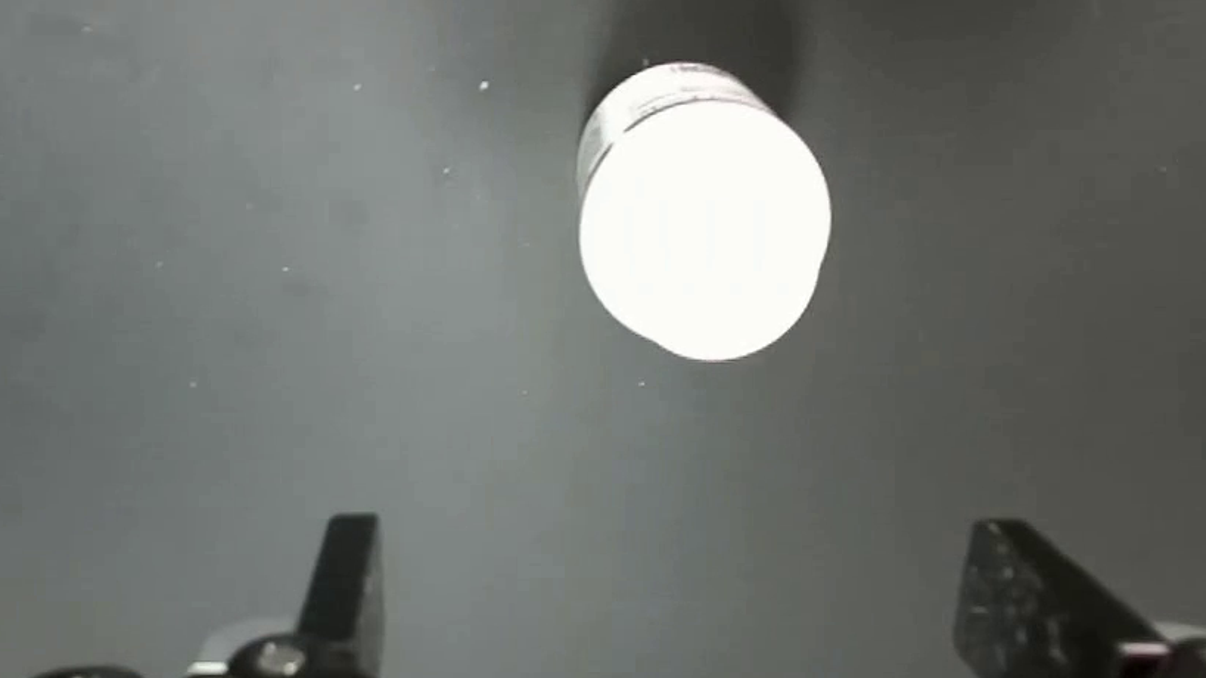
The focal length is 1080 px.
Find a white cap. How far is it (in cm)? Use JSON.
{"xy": [702, 179], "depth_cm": 23.8}
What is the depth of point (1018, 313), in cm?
33.4
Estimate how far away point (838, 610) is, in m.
0.388
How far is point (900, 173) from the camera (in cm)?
31.7
